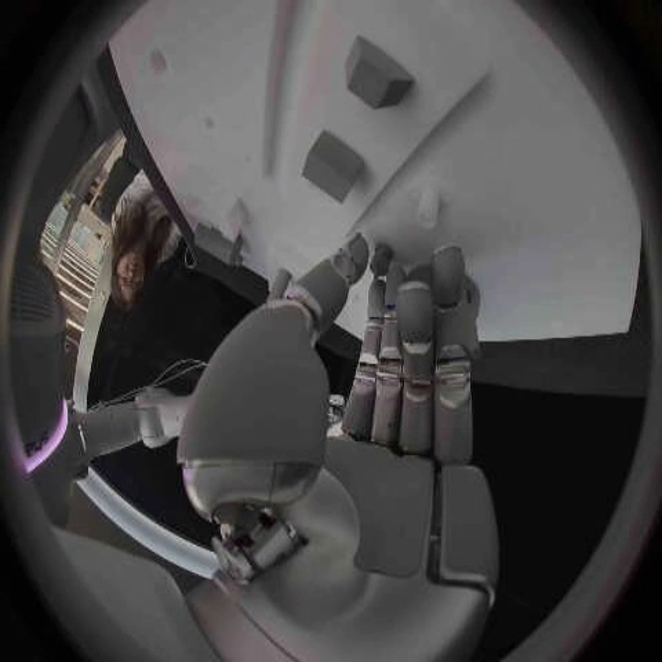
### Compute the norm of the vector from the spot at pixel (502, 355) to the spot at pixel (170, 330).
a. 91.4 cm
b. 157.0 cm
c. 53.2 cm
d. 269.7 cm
a

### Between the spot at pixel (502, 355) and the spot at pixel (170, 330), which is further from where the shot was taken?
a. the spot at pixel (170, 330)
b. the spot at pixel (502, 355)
a

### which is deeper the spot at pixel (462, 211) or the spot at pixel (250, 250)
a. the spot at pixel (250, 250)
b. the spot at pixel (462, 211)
a

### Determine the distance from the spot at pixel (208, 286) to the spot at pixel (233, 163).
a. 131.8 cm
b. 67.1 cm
b

